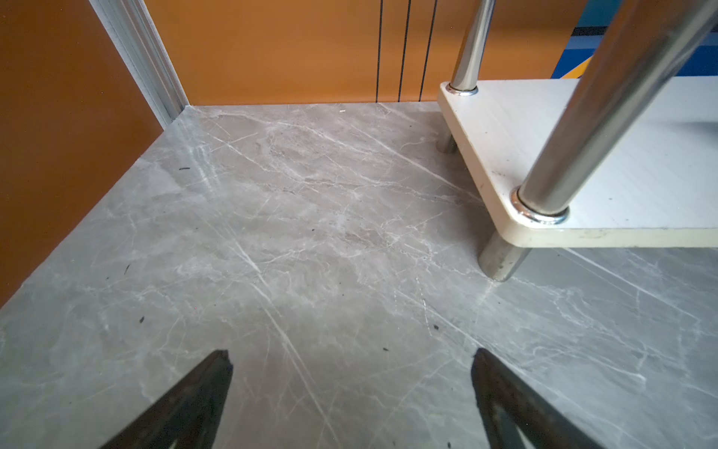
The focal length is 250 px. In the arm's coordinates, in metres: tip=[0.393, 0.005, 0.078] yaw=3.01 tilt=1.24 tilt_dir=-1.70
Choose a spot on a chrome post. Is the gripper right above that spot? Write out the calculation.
Chrome post: at (647, 45)
Spot straight below the gripper: (349, 405)
Offset right in the picture ≈ 0.107 m
Offset up in the picture ≈ 0.071 m
Picture right, in the arm's axes = (cos(yaw), sin(yaw)) = (cos(3.01), sin(3.01)) = (-0.991, 0.131)
Picture up, in the arm's axes = (-sin(yaw), cos(yaw)) = (-0.131, -0.991)
Move = offset right × picture right + offset up × picture up = 0.107 × (-0.991, 0.131) + 0.071 × (-0.131, -0.991) = (-0.115, -0.056) m
New position = tip + move = (0.393, 0.005) + (-0.115, -0.056) = (0.278, -0.051) m
Length of the move = √((-0.115)² + (-0.056)²) = 0.128 m
Lined up (within 0.02 m)? 0.128 ≥ 0.02, so no
